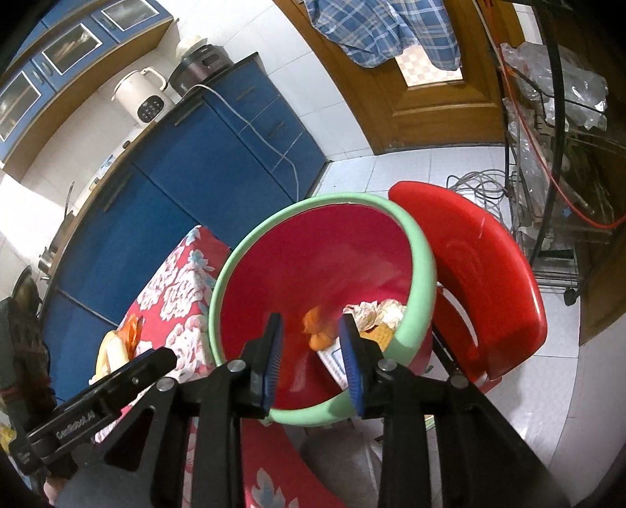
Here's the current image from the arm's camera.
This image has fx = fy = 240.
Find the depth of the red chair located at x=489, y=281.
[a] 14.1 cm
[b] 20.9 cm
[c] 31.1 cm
[b]
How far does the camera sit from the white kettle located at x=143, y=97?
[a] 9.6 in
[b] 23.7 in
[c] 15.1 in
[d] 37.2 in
[b]
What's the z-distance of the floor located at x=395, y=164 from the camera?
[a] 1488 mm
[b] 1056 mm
[b]
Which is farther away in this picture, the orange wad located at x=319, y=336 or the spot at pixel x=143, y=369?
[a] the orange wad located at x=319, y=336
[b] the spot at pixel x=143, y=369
[a]
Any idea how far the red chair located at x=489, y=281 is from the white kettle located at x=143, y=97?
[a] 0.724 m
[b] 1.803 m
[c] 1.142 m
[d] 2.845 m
[c]
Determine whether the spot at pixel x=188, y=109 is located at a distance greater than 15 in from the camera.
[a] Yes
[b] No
[a]
